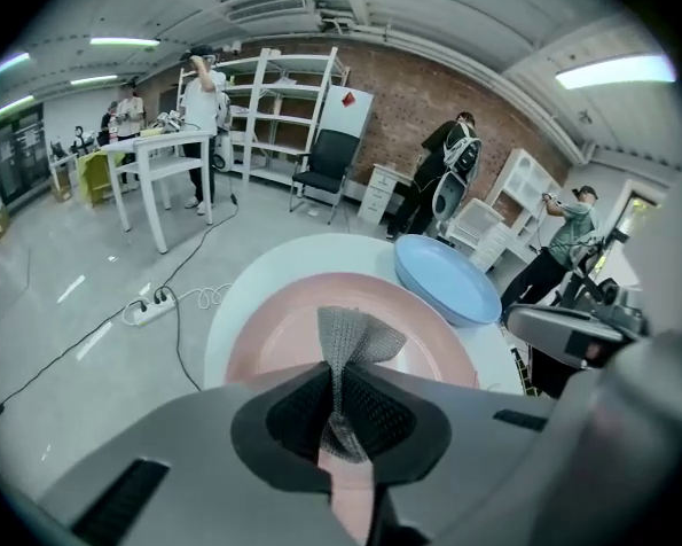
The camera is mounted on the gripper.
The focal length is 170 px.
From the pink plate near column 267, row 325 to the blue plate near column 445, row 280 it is 35.6 centimeters.
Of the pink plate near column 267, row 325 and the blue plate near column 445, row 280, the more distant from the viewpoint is the blue plate.
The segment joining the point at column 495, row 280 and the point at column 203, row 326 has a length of 348.8 centimeters.
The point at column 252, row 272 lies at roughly 23.1 centimeters from the camera.
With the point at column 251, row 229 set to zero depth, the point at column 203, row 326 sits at -70.8 centimeters.
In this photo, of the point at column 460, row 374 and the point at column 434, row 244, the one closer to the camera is the point at column 460, row 374.
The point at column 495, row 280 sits 223.3 centimeters from the camera.
